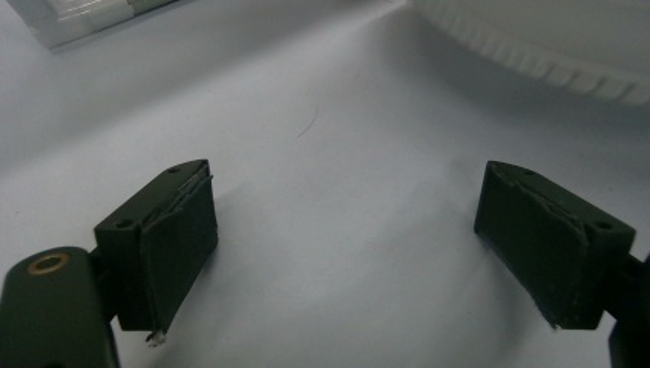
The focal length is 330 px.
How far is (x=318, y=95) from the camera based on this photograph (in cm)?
12.5

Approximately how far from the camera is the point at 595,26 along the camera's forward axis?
5.62 inches

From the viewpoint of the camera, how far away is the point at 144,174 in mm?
110

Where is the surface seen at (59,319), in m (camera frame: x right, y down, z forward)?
(-0.039, 0.020, 0.049)

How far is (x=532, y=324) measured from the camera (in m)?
0.092

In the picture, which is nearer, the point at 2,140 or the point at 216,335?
the point at 216,335

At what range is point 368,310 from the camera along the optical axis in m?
0.093

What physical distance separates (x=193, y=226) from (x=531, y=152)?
112 millimetres

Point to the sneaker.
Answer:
(537, 46)

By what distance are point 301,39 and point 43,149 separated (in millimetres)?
102

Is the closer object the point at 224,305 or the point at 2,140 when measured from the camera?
the point at 224,305

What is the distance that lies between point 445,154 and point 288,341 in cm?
7.8

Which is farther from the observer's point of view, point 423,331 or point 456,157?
point 456,157

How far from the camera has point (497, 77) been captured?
131 mm

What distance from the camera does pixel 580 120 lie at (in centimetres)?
12.3

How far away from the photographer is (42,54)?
13.1 cm

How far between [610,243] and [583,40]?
0.118m

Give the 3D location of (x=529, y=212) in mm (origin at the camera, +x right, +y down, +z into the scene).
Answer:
(48, 7, 77)
